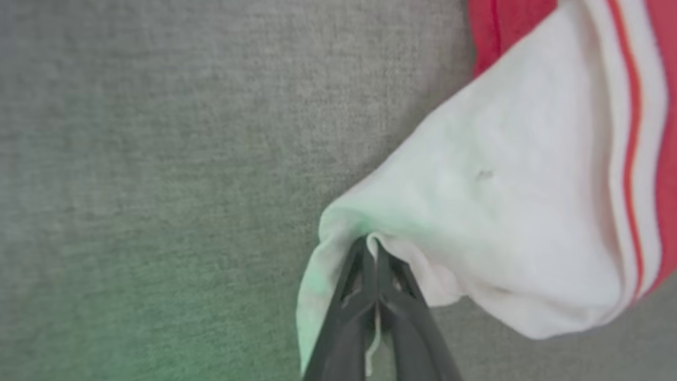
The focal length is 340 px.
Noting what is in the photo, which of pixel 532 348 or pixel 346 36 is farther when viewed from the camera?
pixel 532 348

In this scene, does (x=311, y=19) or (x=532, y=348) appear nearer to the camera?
(x=311, y=19)

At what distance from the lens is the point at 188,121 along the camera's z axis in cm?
8.2

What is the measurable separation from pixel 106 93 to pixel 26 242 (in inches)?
1.45

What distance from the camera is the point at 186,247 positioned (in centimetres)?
8.3

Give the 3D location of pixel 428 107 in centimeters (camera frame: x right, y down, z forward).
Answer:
(2.4, -2.2, 8.9)

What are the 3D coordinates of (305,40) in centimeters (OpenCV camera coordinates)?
(-0.8, -3.6, 8.4)

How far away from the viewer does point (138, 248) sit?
3.24 inches

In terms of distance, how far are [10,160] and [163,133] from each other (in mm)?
32

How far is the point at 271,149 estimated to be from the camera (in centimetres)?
8.4

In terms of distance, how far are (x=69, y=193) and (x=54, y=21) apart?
3.7 centimetres

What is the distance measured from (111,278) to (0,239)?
24mm

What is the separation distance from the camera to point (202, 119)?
82mm

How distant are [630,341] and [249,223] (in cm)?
13.6

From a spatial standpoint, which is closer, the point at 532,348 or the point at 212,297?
the point at 212,297

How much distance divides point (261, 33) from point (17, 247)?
7.1 centimetres

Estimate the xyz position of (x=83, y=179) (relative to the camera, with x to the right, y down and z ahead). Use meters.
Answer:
(-0.055, -0.002, 0.080)

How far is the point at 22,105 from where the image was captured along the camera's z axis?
0.078 meters

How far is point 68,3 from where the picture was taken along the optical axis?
78 mm

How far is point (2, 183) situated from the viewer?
0.256 feet

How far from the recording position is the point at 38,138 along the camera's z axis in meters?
0.079
